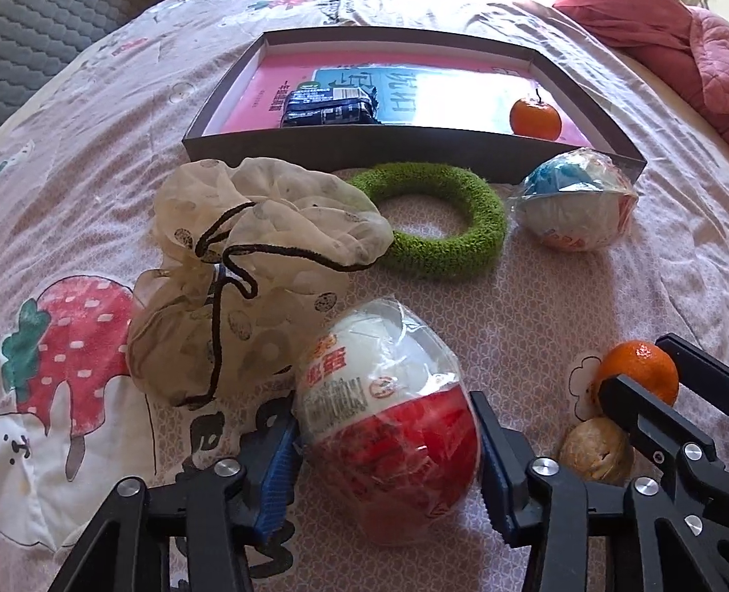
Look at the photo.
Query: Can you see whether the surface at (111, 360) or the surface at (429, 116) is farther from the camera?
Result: The surface at (429, 116).
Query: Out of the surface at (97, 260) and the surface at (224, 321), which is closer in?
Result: The surface at (224, 321).
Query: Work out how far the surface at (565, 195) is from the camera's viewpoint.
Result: ~12.4 cm.
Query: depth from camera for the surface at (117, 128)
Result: ~21.8 cm.
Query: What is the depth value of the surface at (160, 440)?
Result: ~11.1 cm.
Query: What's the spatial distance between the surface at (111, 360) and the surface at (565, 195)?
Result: ~20.2 cm.
